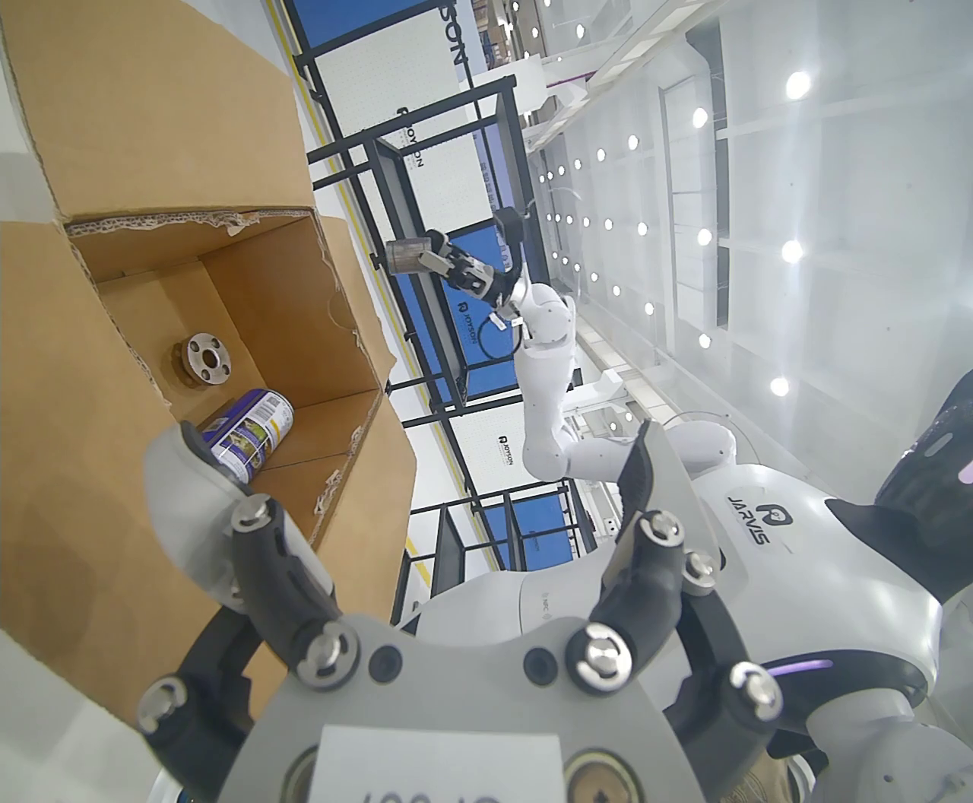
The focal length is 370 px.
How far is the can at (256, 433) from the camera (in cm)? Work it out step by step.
Real size: about 6.3 cm
Edges: (229, 406), (274, 451)
Apparent size = sqrt((274 - 229)^2 + (451 - 406)^2) = 64 px
Distance = focal length * real size / apparent size = 370 * 6.3 / 64 = 36.4 cm
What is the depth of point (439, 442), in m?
3.488
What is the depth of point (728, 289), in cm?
459.1
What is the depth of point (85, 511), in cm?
11.0
